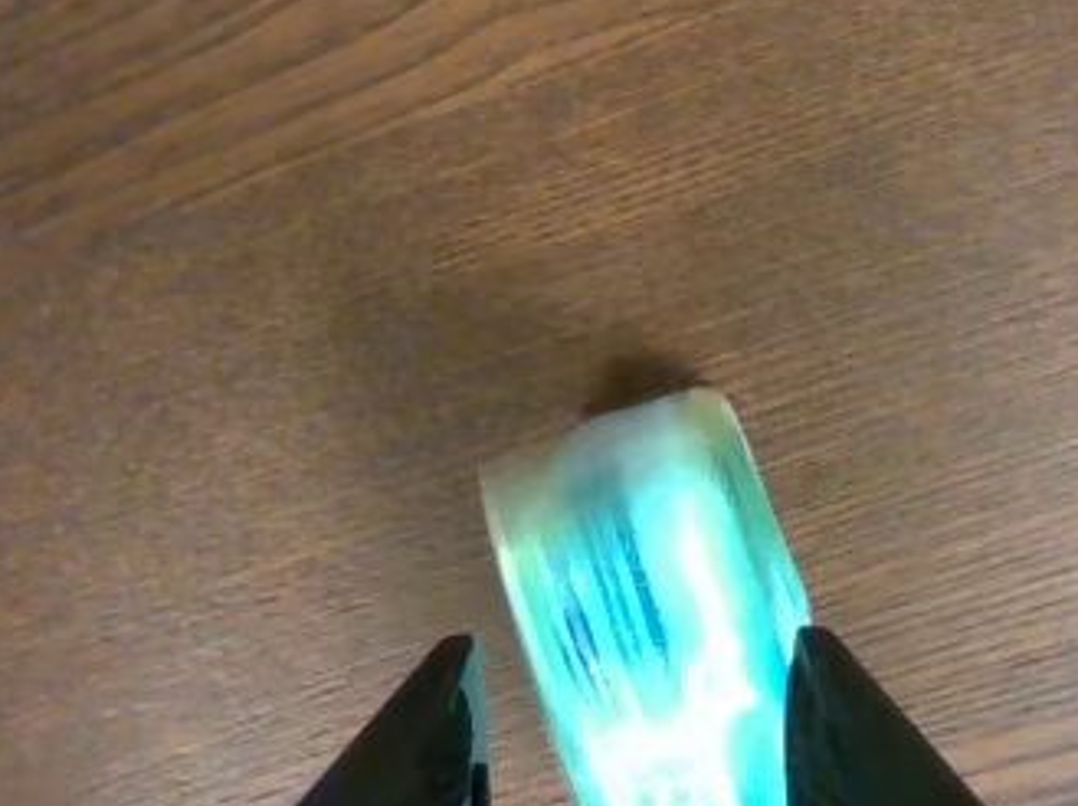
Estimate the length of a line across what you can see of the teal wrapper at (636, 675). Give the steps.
Real size ≈ 3.4 cm
Opposite edges: (545, 705), (807, 621)
Apparent size = √((807 − 545)² + (705 − 621)²) = 275 px
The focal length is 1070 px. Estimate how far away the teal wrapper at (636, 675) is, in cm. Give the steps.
Depth = focal length × real size / apparent size = 1070 × 3.4 / 275 = 13.2 cm
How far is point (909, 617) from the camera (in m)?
0.177
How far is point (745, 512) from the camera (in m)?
0.132
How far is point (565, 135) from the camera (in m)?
0.171
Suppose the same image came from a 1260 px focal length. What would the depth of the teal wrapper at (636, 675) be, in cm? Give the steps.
Depth = focal length × real size / apparent size = 1260 × 3.4 / 275 = 15.6 cm
